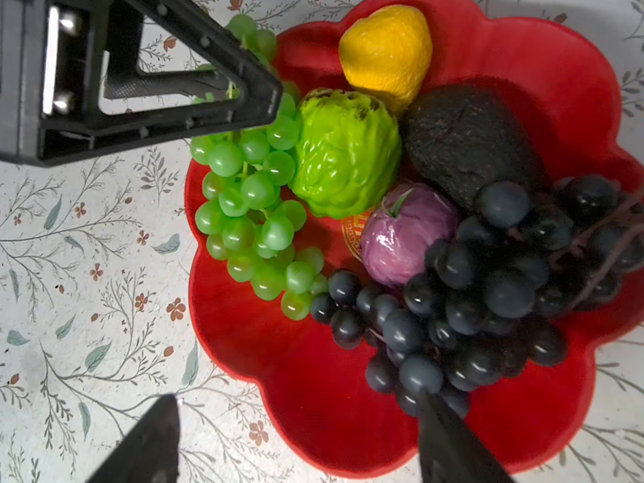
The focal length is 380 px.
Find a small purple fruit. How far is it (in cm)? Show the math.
Pixel: (404, 232)
Endpoints: (371, 275), (436, 191)
Size in pixels = √((436 - 371)² + (275 - 191)²) = 106 px
Actual size ≈ 5.5 cm
Depth = focal length × actual size / size in pixels = 380 × 5.5 / 106 = 19.7 cm
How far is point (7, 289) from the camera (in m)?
0.373
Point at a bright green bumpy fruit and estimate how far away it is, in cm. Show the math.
Pixel: (345, 154)
Endpoints: (294, 148), (398, 162)
Size in pixels = √((398 - 294)² + (162 - 148)²) = 105 px
Actual size ≈ 5.8 cm
Depth = focal length × actual size / size in pixels = 380 × 5.8 / 105 = 21.0 cm
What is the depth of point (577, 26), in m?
0.240
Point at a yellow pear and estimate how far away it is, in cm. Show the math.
Pixel: (386, 49)
Endpoints: (351, 25), (426, 75)
Size in pixels = √((426 - 351)² + (75 - 25)²) = 90 px
Actual size ≈ 4.9 cm
Depth = focal length × actual size / size in pixels = 380 × 4.9 / 90 = 20.7 cm
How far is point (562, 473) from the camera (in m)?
0.195
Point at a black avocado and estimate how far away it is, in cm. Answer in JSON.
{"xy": [466, 142], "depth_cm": 19.9}
